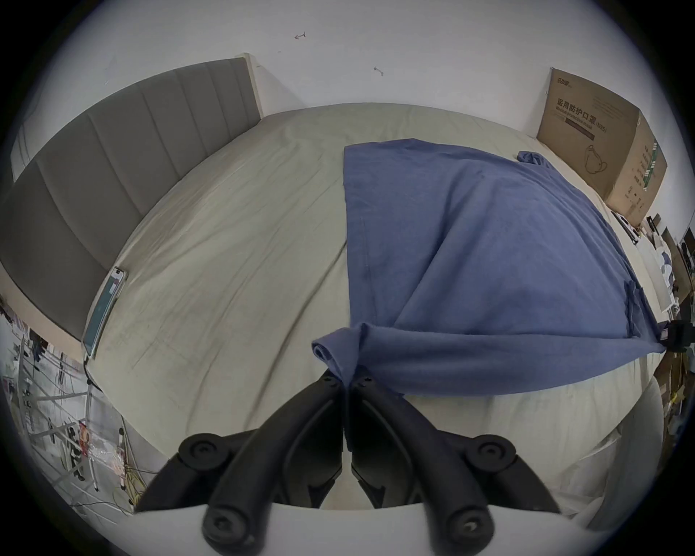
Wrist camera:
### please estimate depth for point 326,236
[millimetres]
212 millimetres.

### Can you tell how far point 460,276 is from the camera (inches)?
6.6 inches.

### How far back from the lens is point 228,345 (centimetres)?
14.9 centimetres.

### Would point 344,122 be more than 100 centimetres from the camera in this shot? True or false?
False.

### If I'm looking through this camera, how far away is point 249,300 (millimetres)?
173 millimetres.

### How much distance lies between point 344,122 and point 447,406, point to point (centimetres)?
65.4 centimetres.

